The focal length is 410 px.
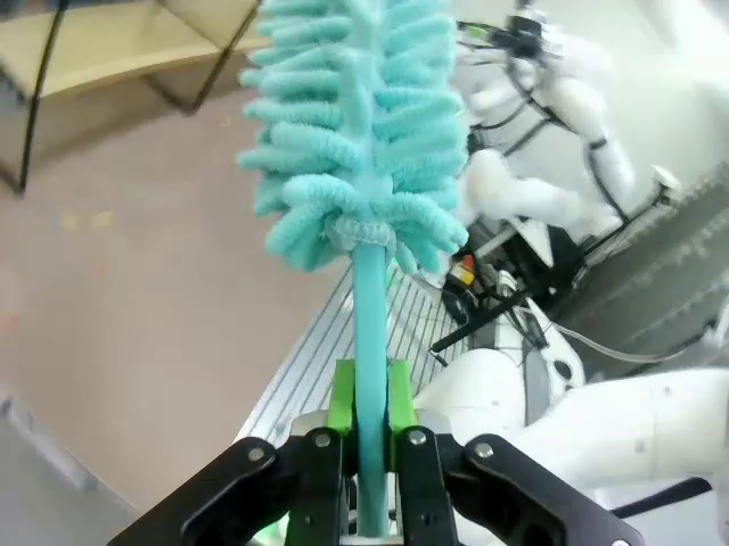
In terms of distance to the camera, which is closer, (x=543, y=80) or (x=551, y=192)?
(x=543, y=80)

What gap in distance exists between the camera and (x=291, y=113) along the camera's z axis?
11.0 centimetres

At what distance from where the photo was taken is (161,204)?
56.2cm

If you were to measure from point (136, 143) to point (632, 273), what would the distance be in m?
3.93

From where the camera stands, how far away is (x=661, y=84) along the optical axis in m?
2.68

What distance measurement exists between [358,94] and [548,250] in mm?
2391

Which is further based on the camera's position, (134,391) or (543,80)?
(543,80)

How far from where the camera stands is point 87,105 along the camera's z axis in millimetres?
547

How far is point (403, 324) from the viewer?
3.450 ft

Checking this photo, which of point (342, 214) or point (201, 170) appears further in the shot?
point (201, 170)

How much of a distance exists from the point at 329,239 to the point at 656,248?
13.488 ft

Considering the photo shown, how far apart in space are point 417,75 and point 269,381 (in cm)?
49.3

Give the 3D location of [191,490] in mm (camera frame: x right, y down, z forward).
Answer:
(-42, 51, 84)

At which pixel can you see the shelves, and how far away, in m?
[103, 51], 0.416 m

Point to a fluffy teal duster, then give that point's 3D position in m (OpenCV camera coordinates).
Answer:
[359, 126], at (-0.002, -0.042, 0.109)

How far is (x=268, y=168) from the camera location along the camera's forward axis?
0.12 metres

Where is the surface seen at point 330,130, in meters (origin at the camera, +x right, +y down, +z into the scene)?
(-0.010, -0.042, 0.111)

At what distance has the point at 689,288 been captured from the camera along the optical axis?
8.587 ft

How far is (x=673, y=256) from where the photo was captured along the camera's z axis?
116.32 inches
